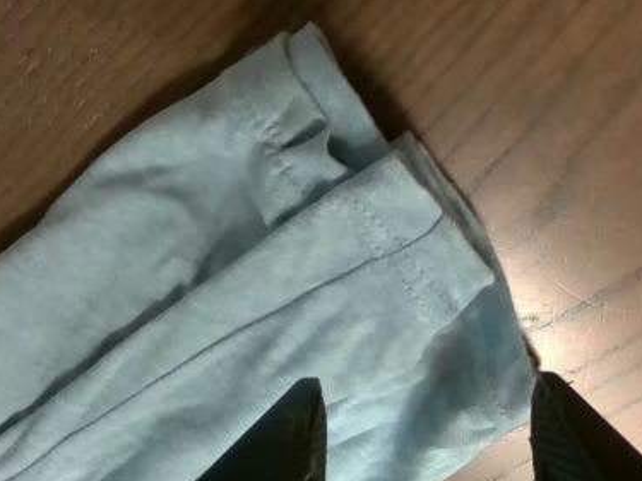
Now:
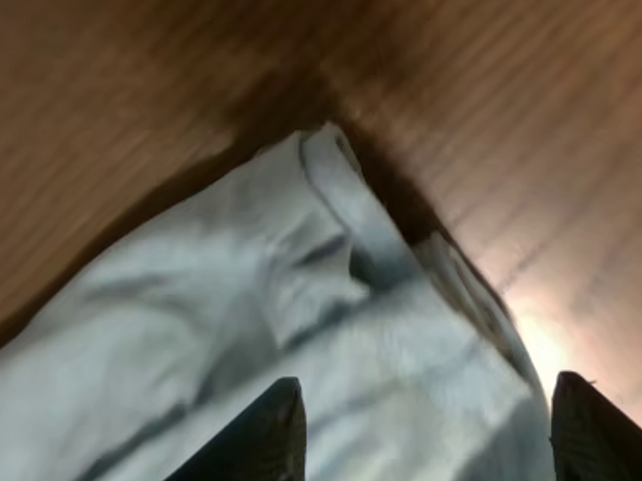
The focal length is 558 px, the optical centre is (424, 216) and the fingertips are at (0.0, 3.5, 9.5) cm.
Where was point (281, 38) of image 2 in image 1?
out of view
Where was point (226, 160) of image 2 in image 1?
[220, 63]
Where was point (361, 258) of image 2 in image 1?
[339, 143]
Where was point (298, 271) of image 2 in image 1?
[284, 154]
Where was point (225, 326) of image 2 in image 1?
[221, 213]
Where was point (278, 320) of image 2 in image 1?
[266, 201]
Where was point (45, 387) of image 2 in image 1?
[60, 271]
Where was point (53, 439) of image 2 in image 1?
[68, 318]
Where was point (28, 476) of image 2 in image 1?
[45, 352]
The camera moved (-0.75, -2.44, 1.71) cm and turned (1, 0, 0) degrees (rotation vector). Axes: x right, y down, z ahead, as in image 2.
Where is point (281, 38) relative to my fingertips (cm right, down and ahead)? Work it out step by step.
In image 1: out of view, so can't triangulate
Depth ~ 12.2 cm
Right of the camera = (x - centre x) * depth / focal length = (281 - 424) * 12.2 / 558 = -3.1 cm
Down from the camera = (y - centre y) * depth / focal length = (38 - 216) * 12.2 / 558 = -3.9 cm
From the fingertips = (right, down, depth) - fingertips = (-3.1, -3.9, 12.2) - (0.0, 3.5, 9.5) = (-3.1, -7.4, 2.7) cm
Would the fingertips close on that exact spot? no
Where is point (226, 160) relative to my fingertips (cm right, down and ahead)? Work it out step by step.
In image 1: (220, 63)
Lens distortion: small
With the camera's turn undone = (220, 63) rotated by (-1, 0, 0) degrees = (221, 73)
Disparity in y = 73 - 160 = -87 px
Pixels from centre = 73 - 216 = -143 px
Depth = (focal length * move down - pixels from centre * move ahead) / disparity = (558 * (-2.44) - (-143) * 1.71) / (-87) = (-1361.52 - (-244.53)) / (-87) = -1116.99 / (-87) = 12.8 cm
Right of the camera = (x - centre x) * depth / focal length = (226 - 424) * 12.8 / 558 = -4.5 cm
Down from the camera = (y - centre y) * depth / focal length = (160 - 216) * 12.8 / 558 = -1.3 cm
From the fingertips = (right, down, depth) - fingertips = (-4.5, -1.3, 12.8) - (0.0, 3.5, 9.5) = (-4.5, -4.8, 3.3) cm
Would the fingertips close on that exact spot? no
